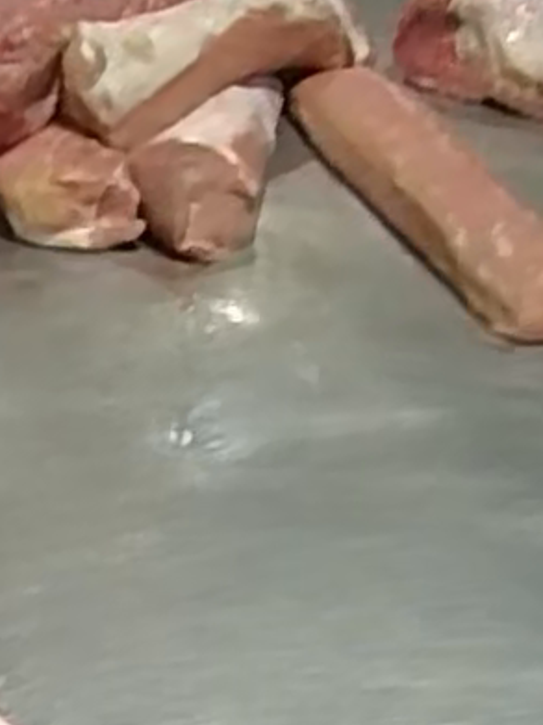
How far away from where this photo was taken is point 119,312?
1027mm

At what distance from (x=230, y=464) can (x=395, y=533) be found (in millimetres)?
125

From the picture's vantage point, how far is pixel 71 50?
111.9 centimetres

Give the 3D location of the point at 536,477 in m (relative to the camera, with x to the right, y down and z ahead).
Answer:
(0.184, 0.080, 0.890)

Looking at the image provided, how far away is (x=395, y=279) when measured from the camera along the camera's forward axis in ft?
3.599

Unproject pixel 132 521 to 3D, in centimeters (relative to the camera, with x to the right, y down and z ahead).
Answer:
(-9.1, 10.4, 82.7)

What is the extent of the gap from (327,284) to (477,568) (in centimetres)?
35.5

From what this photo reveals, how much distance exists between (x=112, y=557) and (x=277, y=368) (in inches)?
9.70

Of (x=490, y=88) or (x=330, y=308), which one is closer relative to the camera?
(x=330, y=308)

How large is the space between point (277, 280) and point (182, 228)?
9.0cm

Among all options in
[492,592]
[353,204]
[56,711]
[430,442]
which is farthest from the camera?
[353,204]

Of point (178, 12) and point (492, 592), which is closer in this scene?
point (492, 592)

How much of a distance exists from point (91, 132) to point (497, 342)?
0.391 m

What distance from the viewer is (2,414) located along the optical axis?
906mm

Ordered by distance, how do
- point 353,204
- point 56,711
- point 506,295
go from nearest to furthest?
point 56,711, point 506,295, point 353,204

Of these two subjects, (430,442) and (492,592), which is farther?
(430,442)

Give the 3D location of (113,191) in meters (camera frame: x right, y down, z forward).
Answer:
(-0.131, -0.139, 1.081)

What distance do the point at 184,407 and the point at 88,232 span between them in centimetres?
22.4

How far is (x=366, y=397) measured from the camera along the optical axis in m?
0.957

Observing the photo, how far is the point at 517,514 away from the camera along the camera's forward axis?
0.856 metres

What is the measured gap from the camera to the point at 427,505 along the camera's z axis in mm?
864

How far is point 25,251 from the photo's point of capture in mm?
1067

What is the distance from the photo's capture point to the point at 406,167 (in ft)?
3.878
